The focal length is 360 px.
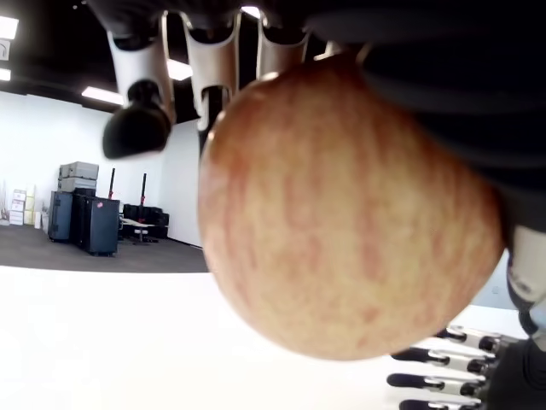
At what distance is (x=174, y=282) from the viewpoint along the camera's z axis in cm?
67.4

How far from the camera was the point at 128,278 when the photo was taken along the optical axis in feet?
2.059

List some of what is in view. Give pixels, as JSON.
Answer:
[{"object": "apple", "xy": [341, 214]}]
